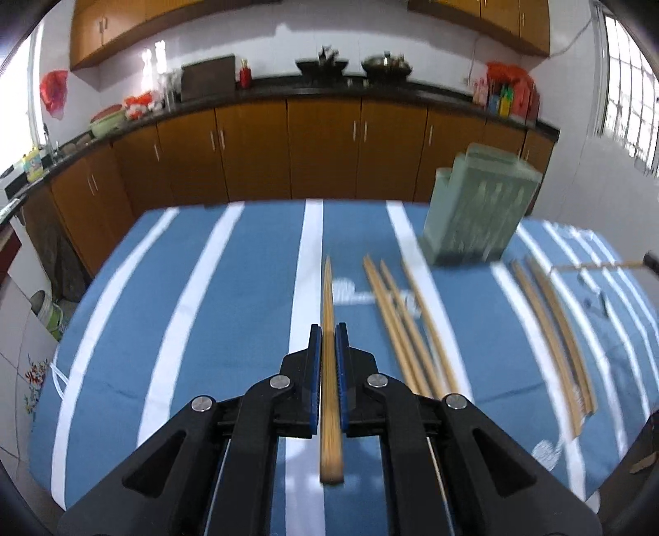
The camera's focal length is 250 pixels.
How far off is the green utensil holder at column 480, row 210 from whoever took this picture? Use a full sentence.
Looking through the camera, the green utensil holder at column 480, row 210 is about 9.8 inches away.

Tell me whether the surface at column 467, row 112 is closer to the camera than the surface at column 358, row 310. Return a boolean.
false

What's the straight distance from the green utensil holder at column 480, row 210 over to the counter at column 206, row 289? Use a full sentence.
The segment joining the green utensil holder at column 480, row 210 and the counter at column 206, row 289 has a length of 12.8 inches.

Camera distance of the counter at column 206, row 289? Use a full sentence.
The counter at column 206, row 289 lies at roughly 10.5 inches from the camera.

The surface at column 352, row 188 or the surface at column 476, row 269, which one's closer? Use a full sentence.
In this photo, of the surface at column 476, row 269 and the surface at column 352, row 188, the one closer to the camera is the surface at column 476, row 269.

